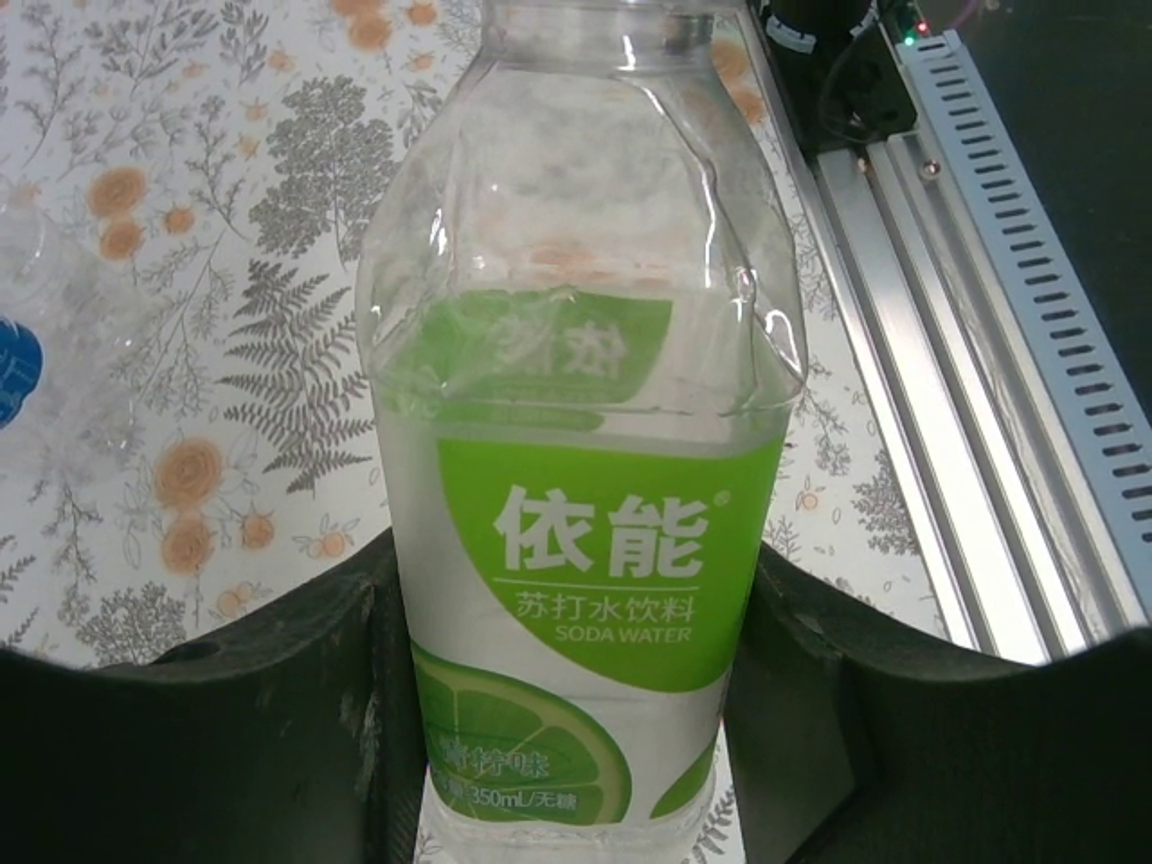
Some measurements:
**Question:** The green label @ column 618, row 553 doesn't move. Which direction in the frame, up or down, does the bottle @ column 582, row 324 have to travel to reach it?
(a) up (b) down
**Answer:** (b) down

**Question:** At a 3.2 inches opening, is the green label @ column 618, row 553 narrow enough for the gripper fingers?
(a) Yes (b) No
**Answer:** (a) Yes

